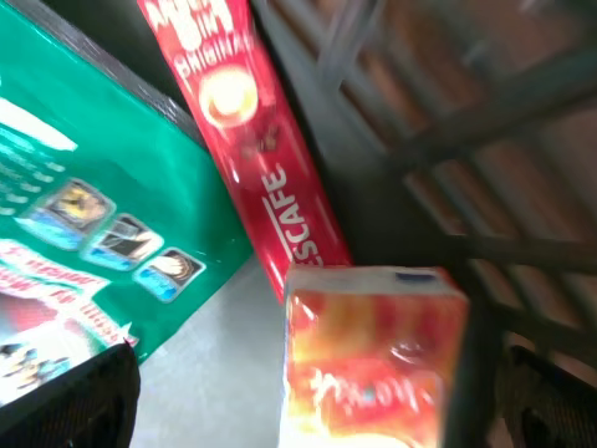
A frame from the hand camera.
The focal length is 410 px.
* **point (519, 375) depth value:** 3 inches
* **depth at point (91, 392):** 3 inches
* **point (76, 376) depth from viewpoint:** 3 inches
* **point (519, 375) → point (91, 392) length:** 3 inches
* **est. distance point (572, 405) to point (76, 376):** 3 inches
